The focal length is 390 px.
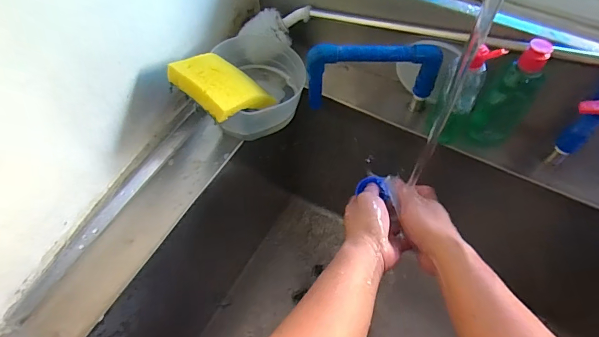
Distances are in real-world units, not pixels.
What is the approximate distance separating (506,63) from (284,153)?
495 millimetres

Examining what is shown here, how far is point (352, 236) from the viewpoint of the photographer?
421mm

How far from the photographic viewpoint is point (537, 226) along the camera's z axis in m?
0.793

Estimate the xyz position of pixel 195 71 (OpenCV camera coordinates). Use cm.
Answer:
(-13.1, -12.3, 48.9)

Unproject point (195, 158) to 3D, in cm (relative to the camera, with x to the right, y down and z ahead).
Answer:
(-14.9, -1.5, 55.6)

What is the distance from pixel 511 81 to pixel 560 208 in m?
0.404

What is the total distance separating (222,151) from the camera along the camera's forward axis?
0.584 meters

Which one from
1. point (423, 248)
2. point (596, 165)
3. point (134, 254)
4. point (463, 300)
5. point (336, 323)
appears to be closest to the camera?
point (336, 323)

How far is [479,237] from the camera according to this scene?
88.1cm

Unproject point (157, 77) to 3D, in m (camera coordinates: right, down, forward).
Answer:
(-0.191, -0.122, 0.522)

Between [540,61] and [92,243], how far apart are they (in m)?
0.585

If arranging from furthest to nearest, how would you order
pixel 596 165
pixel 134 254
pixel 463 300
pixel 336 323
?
pixel 596 165, pixel 134 254, pixel 463 300, pixel 336 323

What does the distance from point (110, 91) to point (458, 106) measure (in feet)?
1.417

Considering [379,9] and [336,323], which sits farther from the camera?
[379,9]

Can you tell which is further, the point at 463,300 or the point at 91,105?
the point at 91,105

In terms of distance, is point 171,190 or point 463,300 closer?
point 463,300

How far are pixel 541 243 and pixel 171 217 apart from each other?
72.5 cm

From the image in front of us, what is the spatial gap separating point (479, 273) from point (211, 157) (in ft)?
1.236

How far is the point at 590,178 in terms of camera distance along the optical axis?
0.542m

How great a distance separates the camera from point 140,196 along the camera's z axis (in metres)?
0.525

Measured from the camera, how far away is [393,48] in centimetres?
50.1

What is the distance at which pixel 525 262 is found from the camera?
82.0 centimetres

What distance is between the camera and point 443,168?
2.944ft
